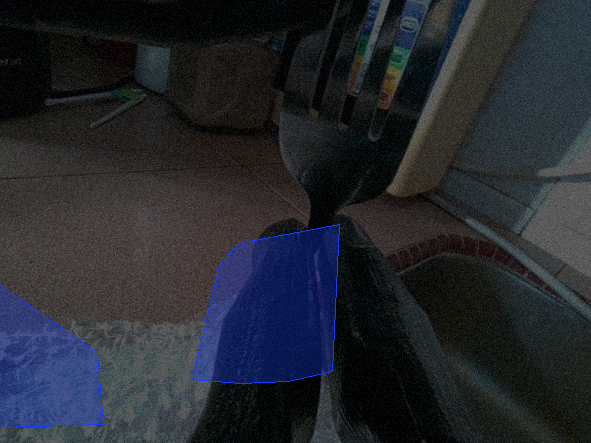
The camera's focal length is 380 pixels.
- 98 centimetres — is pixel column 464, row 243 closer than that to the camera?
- Yes.
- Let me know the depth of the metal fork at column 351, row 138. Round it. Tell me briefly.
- Close to 10 centimetres.
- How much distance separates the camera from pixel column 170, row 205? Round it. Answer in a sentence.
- The depth is 30 centimetres.
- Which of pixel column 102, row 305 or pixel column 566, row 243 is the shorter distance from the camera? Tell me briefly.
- Closer: pixel column 102, row 305
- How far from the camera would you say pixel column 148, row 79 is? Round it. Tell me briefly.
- Depth: 52 centimetres.
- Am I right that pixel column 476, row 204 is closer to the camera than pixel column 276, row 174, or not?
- No.
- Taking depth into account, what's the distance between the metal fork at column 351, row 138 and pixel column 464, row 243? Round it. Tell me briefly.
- 35 centimetres or so.
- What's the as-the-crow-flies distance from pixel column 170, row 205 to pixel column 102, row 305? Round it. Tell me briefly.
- roughly 11 centimetres
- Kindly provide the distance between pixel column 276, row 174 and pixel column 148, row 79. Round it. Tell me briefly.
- 26 centimetres or so.
